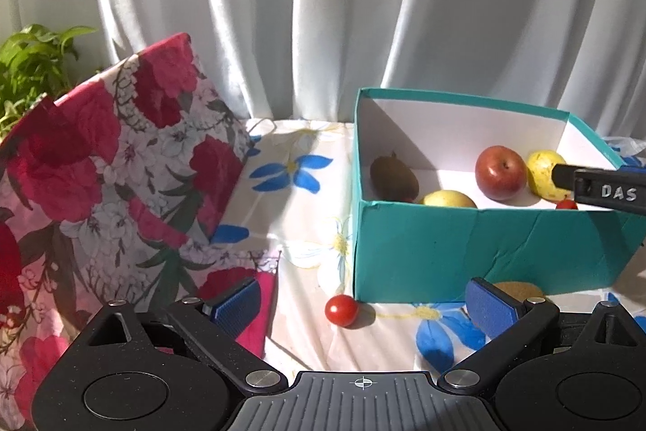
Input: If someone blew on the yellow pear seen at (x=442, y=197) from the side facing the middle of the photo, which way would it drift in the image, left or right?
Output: Right.
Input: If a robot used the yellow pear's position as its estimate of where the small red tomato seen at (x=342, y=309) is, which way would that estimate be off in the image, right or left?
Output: Right.
